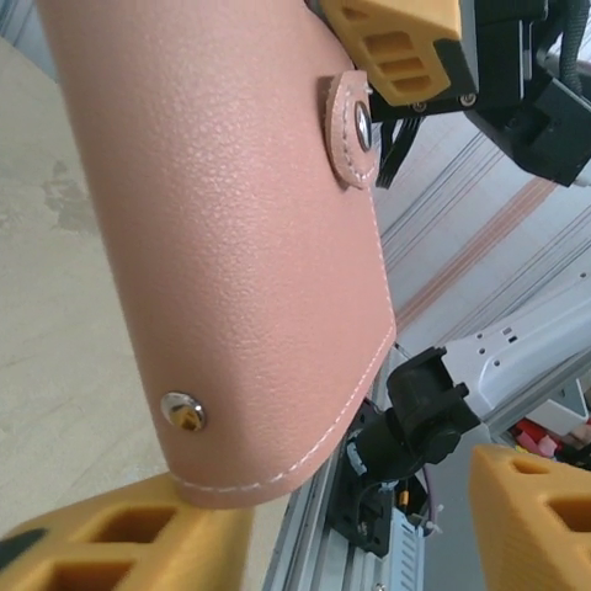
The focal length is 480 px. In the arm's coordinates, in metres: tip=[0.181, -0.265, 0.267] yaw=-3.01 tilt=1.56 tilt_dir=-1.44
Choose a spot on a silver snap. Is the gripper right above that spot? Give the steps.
Silver snap: at (182, 411)
Going straight down, the gripper lands: below the picture
Offset right in the picture ≈ -0.037 m
Offset up in the picture ≈ -0.017 m (measured parallel to the ground, though from here the point appears above the landing spot)
Picture right, in the arm's axes = (cos(yaw), sin(yaw)) = (cos(-3.01), sin(-3.01)) = (-0.991, -0.131)
Picture up, in the arm's axes = (-sin(yaw), cos(yaw)) = (0.131, -0.991)
Move = offset right × picture right + offset up × picture up = -0.037 × (-0.991, -0.131) + (-0.017) × (0.131, -0.991) = (0.034, 0.022) m
Target = tip + move = (0.181, -0.265) + (0.034, 0.022) = (0.215, -0.243) m
Distance to move = √(0.034² + 0.022²) = 0.040 m
Lined up (within 0.02 m)? 0.040 ≥ 0.02, so no
